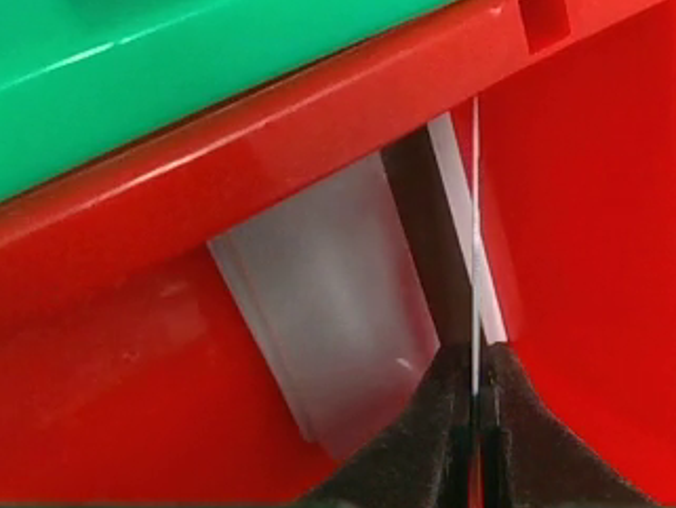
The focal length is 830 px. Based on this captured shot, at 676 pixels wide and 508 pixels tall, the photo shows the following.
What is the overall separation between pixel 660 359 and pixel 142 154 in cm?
11.1

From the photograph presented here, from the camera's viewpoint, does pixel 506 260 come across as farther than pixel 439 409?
Yes

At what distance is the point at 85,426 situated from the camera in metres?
0.167

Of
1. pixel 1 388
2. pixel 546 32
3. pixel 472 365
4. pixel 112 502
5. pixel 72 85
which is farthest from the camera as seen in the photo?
pixel 112 502

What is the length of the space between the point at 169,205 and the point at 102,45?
15 millimetres

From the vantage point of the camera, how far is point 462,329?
20.0 cm

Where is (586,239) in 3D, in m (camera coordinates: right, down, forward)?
(0.048, -0.003, 0.156)

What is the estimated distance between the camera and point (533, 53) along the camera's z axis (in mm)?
96

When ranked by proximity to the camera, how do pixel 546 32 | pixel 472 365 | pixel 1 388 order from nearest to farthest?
pixel 546 32
pixel 472 365
pixel 1 388

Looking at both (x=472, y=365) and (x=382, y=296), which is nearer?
(x=472, y=365)

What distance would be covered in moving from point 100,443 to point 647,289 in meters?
0.109

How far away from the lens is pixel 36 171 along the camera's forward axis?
7.7 cm

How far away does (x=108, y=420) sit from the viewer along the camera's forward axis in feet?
0.555

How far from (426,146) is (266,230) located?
3.8 cm

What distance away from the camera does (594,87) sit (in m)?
0.133

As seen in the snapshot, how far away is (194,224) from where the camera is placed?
8.3 cm

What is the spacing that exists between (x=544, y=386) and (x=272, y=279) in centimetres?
6.7

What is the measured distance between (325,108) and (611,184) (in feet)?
0.244

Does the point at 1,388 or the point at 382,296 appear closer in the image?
the point at 1,388

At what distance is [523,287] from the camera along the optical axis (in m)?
0.187

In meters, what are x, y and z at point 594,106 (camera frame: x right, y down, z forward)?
(0.043, -0.025, 0.135)

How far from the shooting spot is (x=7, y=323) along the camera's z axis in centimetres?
7.8

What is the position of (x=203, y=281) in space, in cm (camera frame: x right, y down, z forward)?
(-2.6, 0.5, 17.0)
